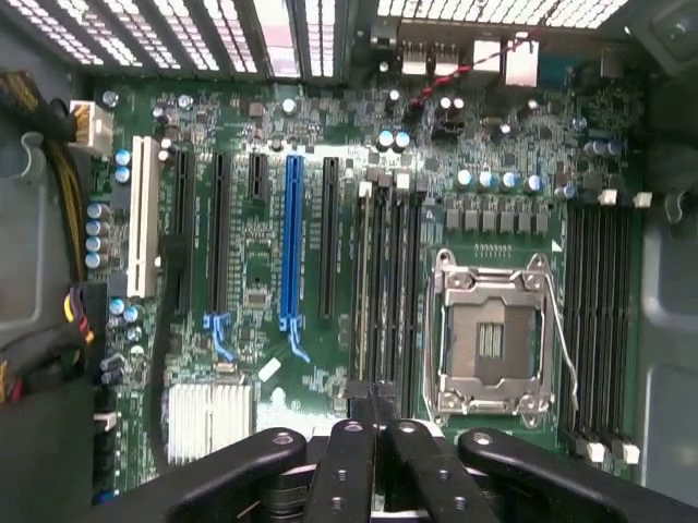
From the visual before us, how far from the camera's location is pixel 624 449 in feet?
0.780

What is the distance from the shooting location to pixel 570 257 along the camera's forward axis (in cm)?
24.8

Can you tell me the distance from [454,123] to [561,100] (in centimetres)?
7.2

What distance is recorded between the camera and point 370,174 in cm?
23.8

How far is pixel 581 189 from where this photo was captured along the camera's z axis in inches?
9.90

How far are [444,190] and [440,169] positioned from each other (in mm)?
12

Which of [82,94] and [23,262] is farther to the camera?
[82,94]

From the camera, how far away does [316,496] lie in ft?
0.249

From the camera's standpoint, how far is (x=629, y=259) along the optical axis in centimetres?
25.1

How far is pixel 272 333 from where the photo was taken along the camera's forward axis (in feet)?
0.808

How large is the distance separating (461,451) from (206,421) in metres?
0.179

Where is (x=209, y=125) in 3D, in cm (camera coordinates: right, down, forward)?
(-7.9, -8.1, 24.5)

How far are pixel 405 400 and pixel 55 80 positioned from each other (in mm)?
254

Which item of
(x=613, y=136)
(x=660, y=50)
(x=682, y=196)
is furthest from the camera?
(x=613, y=136)

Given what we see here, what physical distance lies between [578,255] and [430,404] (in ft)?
0.403

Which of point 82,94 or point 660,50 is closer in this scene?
point 660,50

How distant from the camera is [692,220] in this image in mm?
227

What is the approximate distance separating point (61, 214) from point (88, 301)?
0.050 meters

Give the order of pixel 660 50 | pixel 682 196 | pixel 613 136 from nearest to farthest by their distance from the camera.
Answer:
pixel 660 50 → pixel 682 196 → pixel 613 136

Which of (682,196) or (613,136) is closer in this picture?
(682,196)

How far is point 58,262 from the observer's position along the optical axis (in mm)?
227

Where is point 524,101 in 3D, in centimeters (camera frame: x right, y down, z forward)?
(10.2, -9.5, 24.6)

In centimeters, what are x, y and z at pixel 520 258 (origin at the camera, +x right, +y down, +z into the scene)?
(10.2, -0.5, 25.1)
